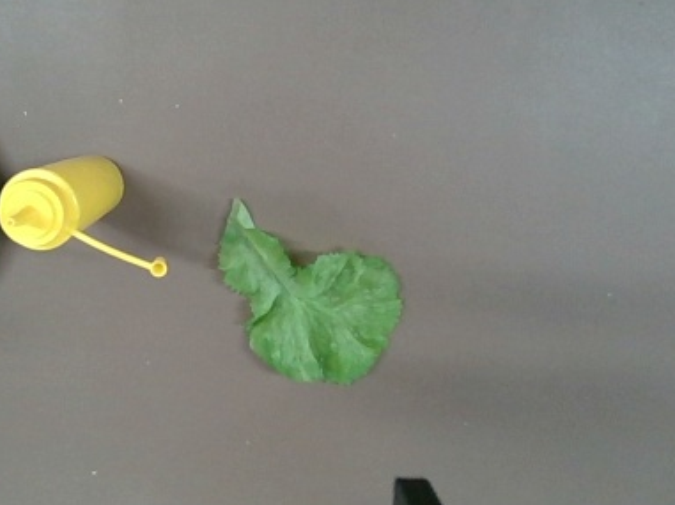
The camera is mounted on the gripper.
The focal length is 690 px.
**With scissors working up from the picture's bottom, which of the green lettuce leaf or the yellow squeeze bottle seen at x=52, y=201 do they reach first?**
The green lettuce leaf.

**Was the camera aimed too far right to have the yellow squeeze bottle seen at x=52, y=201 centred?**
Yes.

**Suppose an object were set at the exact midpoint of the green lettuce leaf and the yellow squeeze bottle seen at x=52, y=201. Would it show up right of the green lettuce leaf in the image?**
No.

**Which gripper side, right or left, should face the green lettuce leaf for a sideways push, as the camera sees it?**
Right.

